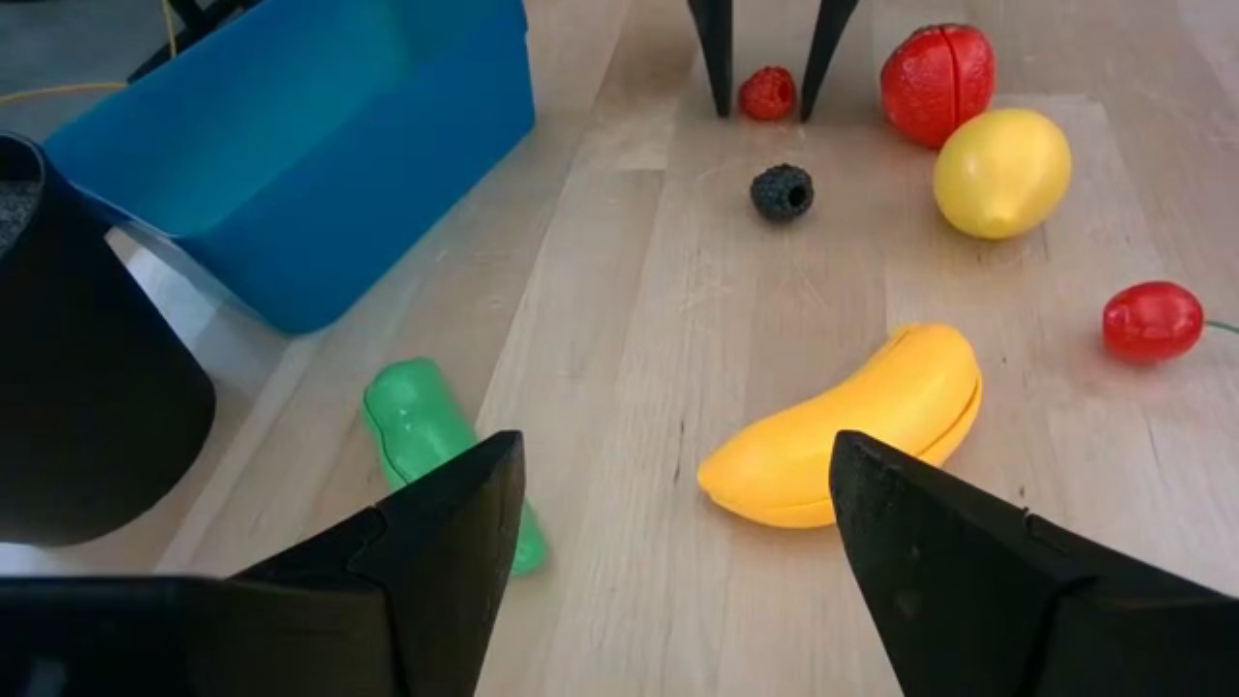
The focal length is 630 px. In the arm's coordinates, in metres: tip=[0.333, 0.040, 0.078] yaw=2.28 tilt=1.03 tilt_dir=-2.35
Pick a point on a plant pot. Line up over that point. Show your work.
Plant pot: pixel (80, 388)
Spot straight below the gripper: (703, 610)
Error right in the image: about -0.176 m
Error up in the image: about 0.053 m
Image right, in the arm's axes = (cos(yaw), sin(yaw)) = (cos(2.28), sin(2.28)) = (-0.651, 0.759)
Image up, in the arm's axes = (-sin(yaw), cos(yaw)) = (-0.759, -0.651)
Move = error right * image right + error up * image up = -0.176 * (-0.651, 0.759) + 0.053 * (-0.759, -0.651) = (0.074, -0.168) m
New position = tip + move = (0.333, 0.040) + (0.074, -0.168) = (0.407, -0.128) m
Distance to move = sqrt(0.074^2 + (-0.168)^2) = 0.184 m
Already lined up (within 0.02 m)? 0.184 >= 0.02, so no
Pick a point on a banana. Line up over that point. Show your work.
Banana: pixel (794, 454)
Spot straight below the gripper: (703, 610)
Error right in the image: about 0.028 m
Error up in the image: about 0.033 m
Image right, in the arm's axes = (cos(yaw), sin(yaw)) = (cos(2.28), sin(2.28)) = (-0.651, 0.759)
Image up, in the arm's axes = (-sin(yaw), cos(yaw)) = (-0.759, -0.651)
Move = error right * image right + error up * image up = 0.028 * (-0.651, 0.759) + 0.033 * (-0.759, -0.651) = (-0.043, 0.000) m
New position = tip + move = (0.333, 0.040) + (-0.043, 0.000) = (0.290, 0.040) m
Distance to move = sqrt((-0.043)^2 + 0.000^2) = 0.043 m
Already lined up (within 0.02 m)? 0.043 >= 0.02, so no
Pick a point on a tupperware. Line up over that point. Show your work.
Tupperware: pixel (310, 157)
Spot straight below the gripper: (703, 610)
Error right in the image: about -0.125 m
Error up in the image: about 0.140 m
Image right, in the arm's axes = (cos(yaw), sin(yaw)) = (cos(2.28), sin(2.28)) = (-0.651, 0.759)
Image up, in the arm's axes = (-sin(yaw), cos(yaw)) = (-0.759, -0.651)
Move = error right * image right + error up * image up = -0.125 * (-0.651, 0.759) + 0.140 * (-0.759, -0.651) = (-0.025, -0.186) m
New position = tip + move = (0.333, 0.040) + (-0.025, -0.186) = (0.308, -0.146) m
Distance to move = sqrt((-0.025)^2 + (-0.186)^2) = 0.188 m
Already lined up (within 0.02 m)? 0.188 >= 0.02, so no
